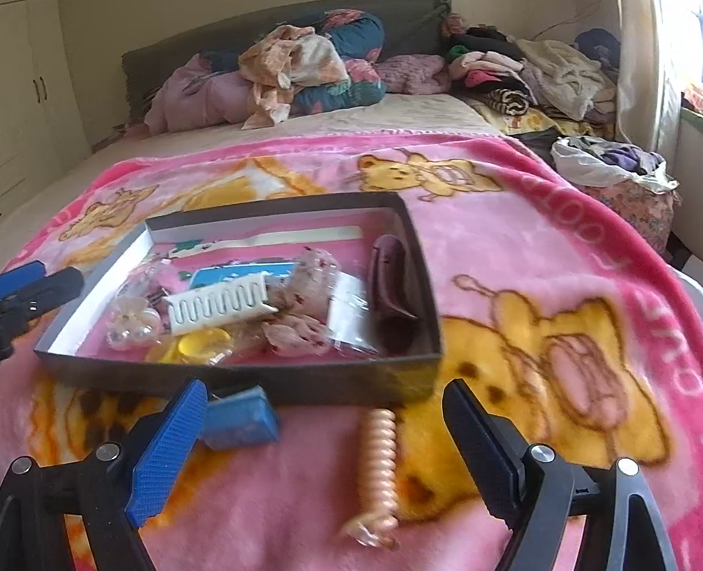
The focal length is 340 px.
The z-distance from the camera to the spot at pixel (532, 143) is 1.2 meters.
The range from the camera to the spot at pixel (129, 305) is 0.2 meters.
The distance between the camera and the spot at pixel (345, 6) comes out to 1.5 meters.
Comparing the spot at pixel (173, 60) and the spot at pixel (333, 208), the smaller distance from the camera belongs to the spot at pixel (333, 208).
